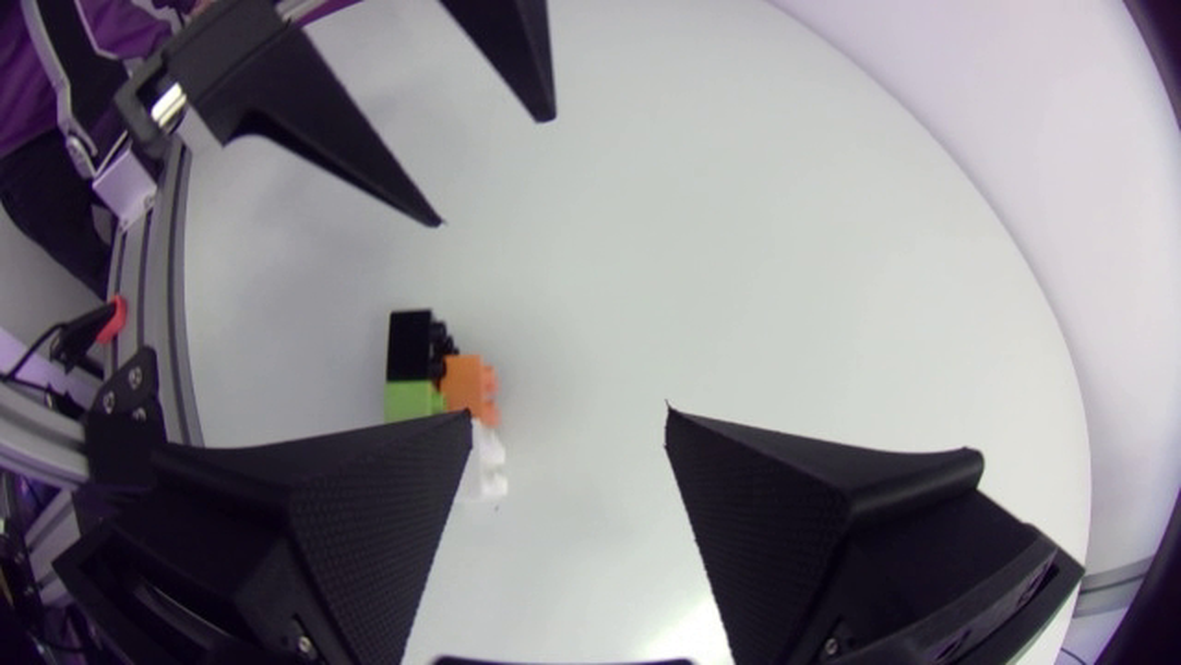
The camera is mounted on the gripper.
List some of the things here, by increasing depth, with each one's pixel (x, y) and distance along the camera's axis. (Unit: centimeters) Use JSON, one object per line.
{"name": "green toy block", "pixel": [414, 399], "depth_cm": 15.0}
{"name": "orange toy block", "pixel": [465, 383], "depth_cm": 16.6}

